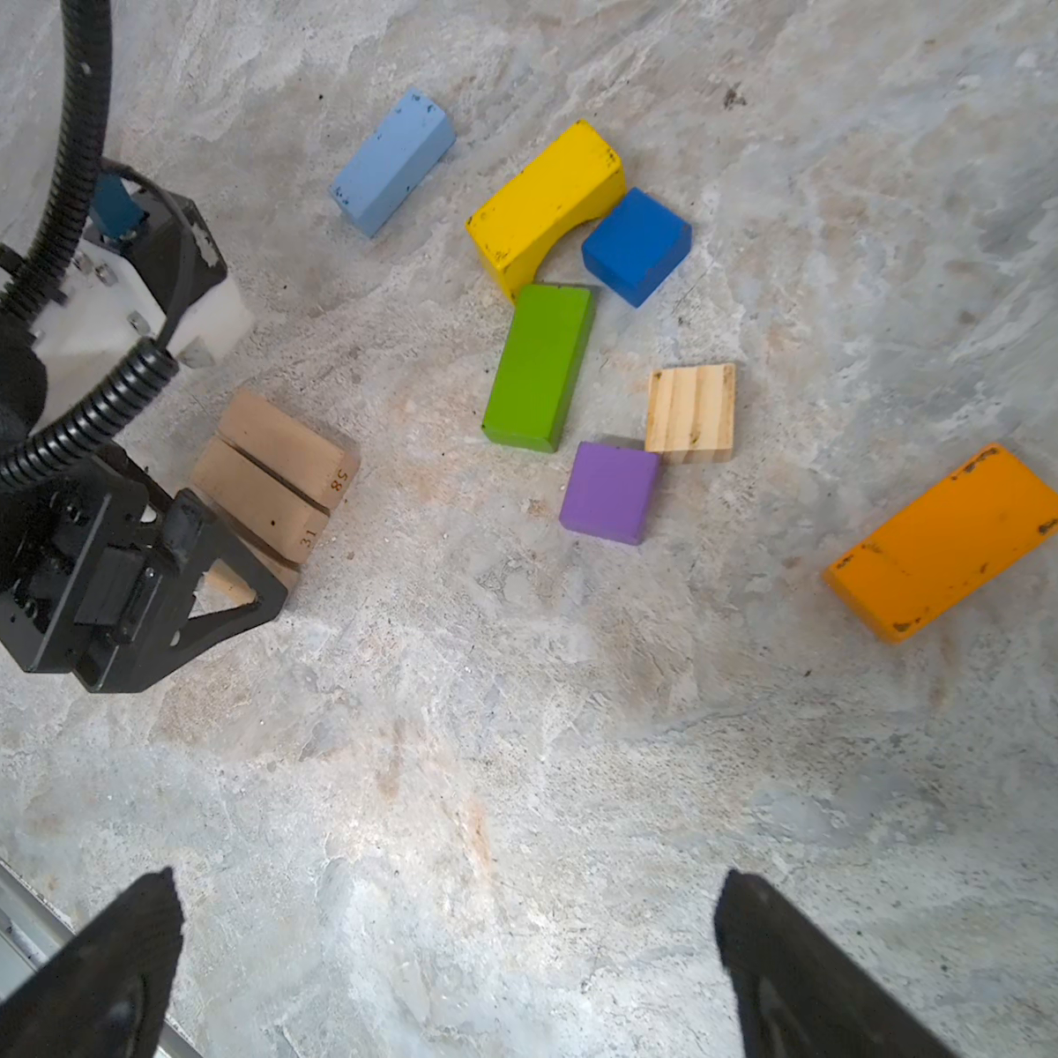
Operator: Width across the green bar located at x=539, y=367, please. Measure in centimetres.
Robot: 3.2
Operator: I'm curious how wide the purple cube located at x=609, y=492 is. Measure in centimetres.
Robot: 3.0
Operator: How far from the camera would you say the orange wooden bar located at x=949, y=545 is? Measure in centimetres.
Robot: 17.9
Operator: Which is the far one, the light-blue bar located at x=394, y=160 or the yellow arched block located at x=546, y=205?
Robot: light-blue bar
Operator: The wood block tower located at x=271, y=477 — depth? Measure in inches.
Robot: 11.0
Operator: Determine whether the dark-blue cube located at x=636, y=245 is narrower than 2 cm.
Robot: nope
